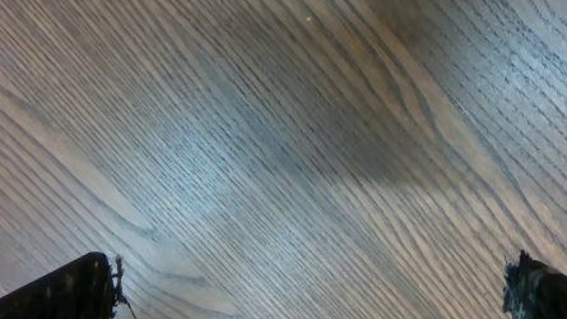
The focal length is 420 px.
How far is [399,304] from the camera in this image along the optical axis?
21.5cm

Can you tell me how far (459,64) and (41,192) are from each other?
23.3 centimetres

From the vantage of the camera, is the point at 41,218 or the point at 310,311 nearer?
the point at 310,311

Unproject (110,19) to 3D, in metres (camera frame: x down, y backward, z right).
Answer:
(-0.066, -0.198, -0.081)

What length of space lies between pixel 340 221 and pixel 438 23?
0.337ft

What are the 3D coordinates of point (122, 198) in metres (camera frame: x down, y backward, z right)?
(0.021, -0.234, -0.087)

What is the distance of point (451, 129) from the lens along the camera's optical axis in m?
0.176

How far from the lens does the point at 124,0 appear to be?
0.193 metres

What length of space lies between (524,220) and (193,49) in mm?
171

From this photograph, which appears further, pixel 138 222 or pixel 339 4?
pixel 138 222

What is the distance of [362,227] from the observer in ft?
0.670

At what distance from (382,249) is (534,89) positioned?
0.332 feet

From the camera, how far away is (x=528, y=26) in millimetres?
154

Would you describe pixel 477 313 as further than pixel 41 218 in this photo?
No

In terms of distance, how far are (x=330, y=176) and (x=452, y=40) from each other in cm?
8.2

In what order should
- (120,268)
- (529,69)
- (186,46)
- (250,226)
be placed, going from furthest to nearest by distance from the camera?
(120,268), (250,226), (186,46), (529,69)

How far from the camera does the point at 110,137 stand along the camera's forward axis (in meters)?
0.222

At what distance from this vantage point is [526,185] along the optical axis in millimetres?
176

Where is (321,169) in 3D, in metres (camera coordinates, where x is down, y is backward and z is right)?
(0.004, -0.198, 0.019)

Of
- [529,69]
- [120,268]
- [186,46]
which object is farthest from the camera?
[120,268]

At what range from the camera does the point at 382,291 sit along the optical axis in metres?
0.214

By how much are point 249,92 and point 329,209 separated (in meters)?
0.069

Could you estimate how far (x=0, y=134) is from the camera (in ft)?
0.785
